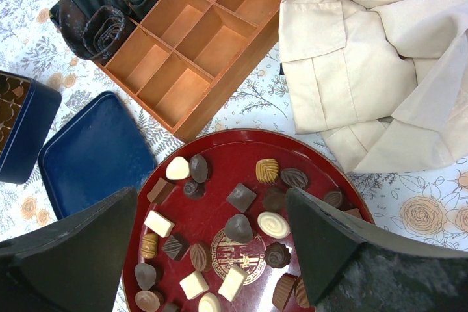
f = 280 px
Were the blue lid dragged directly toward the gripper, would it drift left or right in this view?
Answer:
right
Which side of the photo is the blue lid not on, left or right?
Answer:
right
